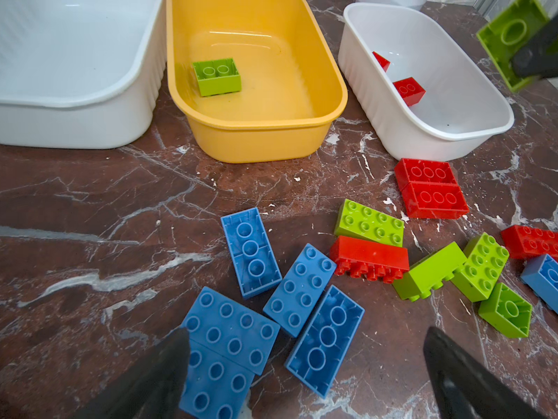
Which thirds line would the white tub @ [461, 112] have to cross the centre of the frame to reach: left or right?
left
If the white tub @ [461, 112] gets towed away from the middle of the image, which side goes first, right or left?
right
